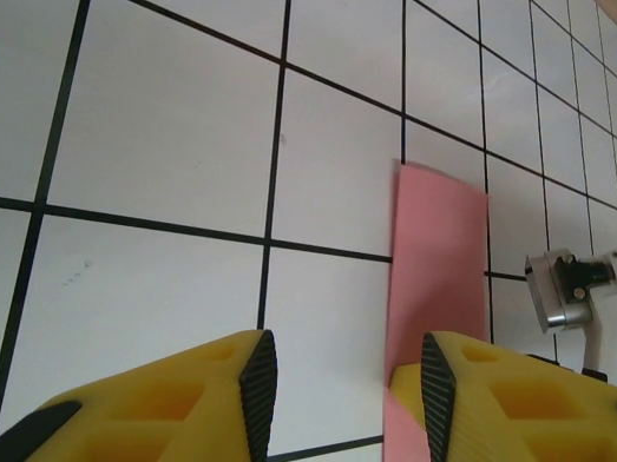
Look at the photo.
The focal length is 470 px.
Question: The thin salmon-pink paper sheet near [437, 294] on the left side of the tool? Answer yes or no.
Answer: No.

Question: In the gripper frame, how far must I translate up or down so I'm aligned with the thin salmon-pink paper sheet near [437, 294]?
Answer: 13.4 cm down.

